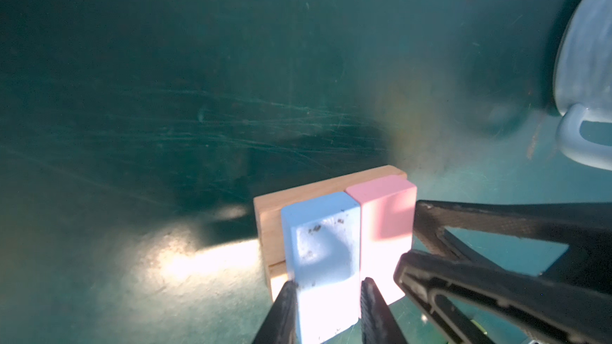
Q: Gripper-to-light-blue block at pixel x=319, y=236 alignment offset, please.
A: 0 cm left, then 2 cm up
Q: Am I supposed to move up or down in my camera frame to point at the base block at pixel x=271, y=214?
A: Up
